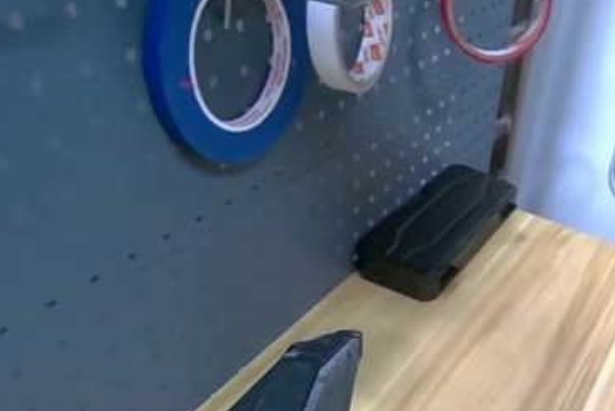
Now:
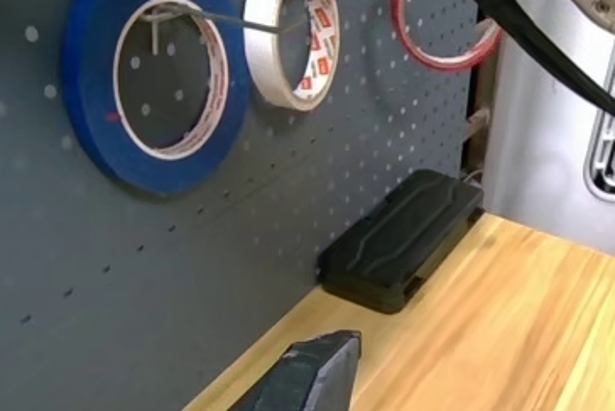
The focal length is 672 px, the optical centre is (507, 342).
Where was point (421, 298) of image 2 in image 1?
[455, 287]
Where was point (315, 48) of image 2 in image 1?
[367, 34]
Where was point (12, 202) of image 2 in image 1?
[90, 162]
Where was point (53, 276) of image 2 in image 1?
[120, 239]
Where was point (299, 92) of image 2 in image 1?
[353, 75]
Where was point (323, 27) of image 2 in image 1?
[377, 15]
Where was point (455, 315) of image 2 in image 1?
[488, 305]
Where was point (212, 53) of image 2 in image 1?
[276, 31]
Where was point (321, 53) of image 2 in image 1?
[374, 39]
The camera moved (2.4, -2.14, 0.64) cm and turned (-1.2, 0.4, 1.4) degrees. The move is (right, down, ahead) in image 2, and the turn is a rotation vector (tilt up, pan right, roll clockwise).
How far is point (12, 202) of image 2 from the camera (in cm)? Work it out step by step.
Match in image 1: (90, 162)
Lens distortion: small
Without the rotation = (90, 162) rotated by (1.2, -0.4, -1.4) degrees = (77, 156)
Shift in x = 77 − 12 = 65 px
Pixels from centre = 77 − 507 = -430 px
Depth = (focal length × move right − pixels from centre × move ahead) ÷ shift = (672 × 2.4 − (-430) × 0.64) ÷ 65 = (1612.8 − (-275.2)) ÷ 65 = 1888 ÷ 65 = 29.0 cm
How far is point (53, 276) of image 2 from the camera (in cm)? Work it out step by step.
Match in image 1: (120, 239)
Lens distortion: small
Without the rotation = (120, 239) rotated by (1.2, -0.4, -1.4) degrees = (110, 234)
Shift in x = 110 − 53 = 57 px
Pixels from centre = 110 − 507 = -397 px
Depth = (focal length × move right − pixels from centre × move ahead) ÷ shift = (672 × 2.4 − (-397) × 0.64) ÷ 57 = (1612.8 − (-254.08)) ÷ 57 = 1866.88 ÷ 57 = 32.8 cm
